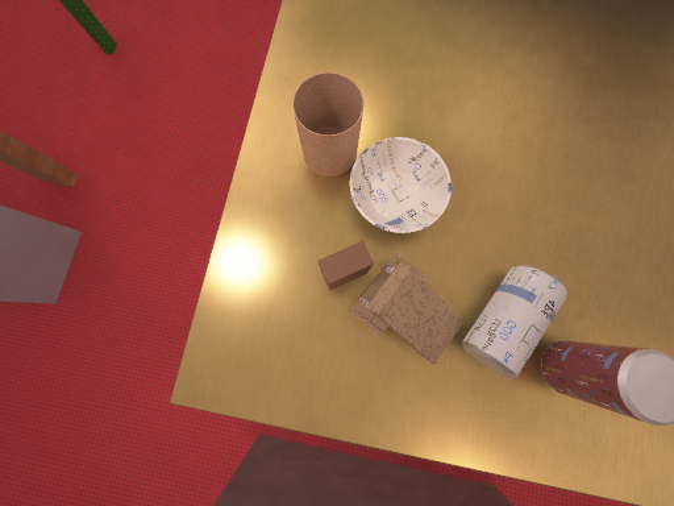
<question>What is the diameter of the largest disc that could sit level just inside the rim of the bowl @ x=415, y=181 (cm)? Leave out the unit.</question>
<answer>12.2</answer>
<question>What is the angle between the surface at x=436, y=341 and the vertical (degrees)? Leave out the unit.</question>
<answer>55</answer>
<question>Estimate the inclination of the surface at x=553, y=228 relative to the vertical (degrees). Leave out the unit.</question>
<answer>90</answer>
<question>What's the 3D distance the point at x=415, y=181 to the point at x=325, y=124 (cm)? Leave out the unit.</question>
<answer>15.1</answer>
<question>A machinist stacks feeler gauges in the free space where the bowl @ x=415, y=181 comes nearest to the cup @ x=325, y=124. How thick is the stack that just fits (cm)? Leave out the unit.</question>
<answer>0.9</answer>
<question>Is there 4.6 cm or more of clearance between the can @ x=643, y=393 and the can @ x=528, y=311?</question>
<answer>no</answer>
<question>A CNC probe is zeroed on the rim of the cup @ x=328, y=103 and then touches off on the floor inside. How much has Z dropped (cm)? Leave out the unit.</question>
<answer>10.4</answer>
